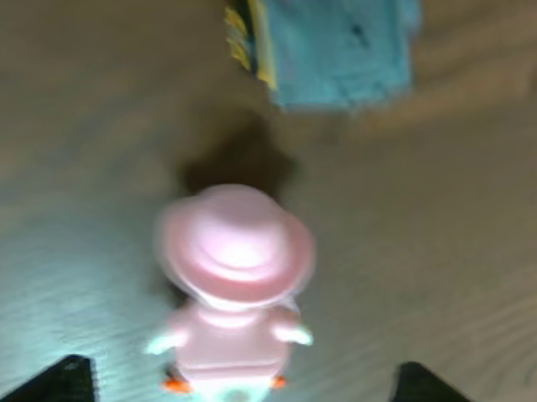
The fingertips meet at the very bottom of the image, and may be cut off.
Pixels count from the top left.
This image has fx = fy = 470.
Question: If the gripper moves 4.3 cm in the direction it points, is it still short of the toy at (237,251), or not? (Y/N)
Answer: Y

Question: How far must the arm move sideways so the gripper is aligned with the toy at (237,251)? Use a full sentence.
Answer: Taken left-right from the claw, the toy at (237,251) is located 0.2 cm left.

